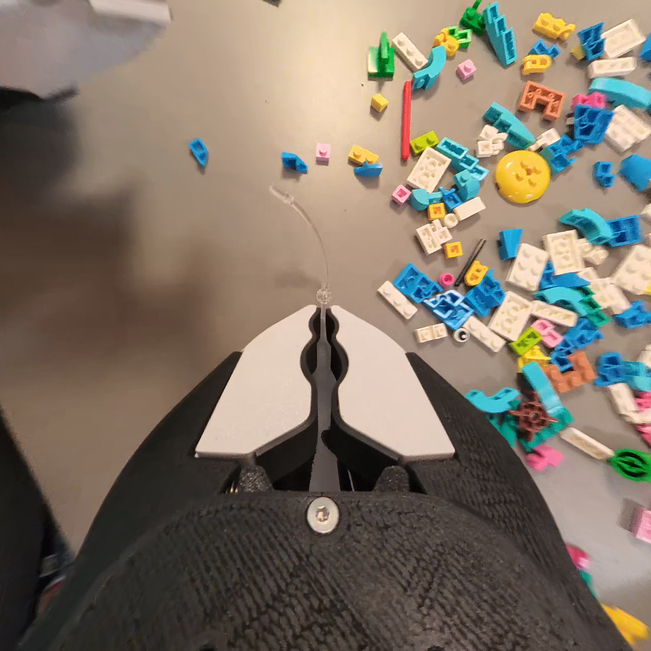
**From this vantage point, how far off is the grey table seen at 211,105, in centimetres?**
16.3cm.

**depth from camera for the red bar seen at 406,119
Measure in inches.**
6.3in.

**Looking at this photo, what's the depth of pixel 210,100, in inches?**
6.4in.

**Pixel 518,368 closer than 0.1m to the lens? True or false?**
False.

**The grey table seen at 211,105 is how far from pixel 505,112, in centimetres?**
17.3cm.

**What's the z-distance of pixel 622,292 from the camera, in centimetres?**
16.1cm.

